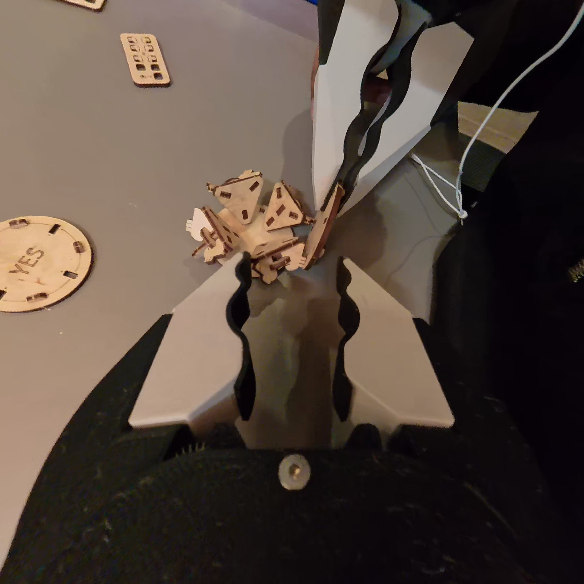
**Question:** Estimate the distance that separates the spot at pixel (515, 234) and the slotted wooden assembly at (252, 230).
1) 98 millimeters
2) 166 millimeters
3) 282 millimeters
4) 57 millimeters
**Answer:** 2

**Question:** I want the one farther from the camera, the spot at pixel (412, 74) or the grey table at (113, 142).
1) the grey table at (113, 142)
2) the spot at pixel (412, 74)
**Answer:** 1

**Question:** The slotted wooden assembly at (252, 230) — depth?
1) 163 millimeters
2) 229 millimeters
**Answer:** 1

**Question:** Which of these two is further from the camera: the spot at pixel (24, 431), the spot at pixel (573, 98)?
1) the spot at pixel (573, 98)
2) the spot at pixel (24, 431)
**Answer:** 1

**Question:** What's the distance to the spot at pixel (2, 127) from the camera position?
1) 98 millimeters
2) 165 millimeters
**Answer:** 2

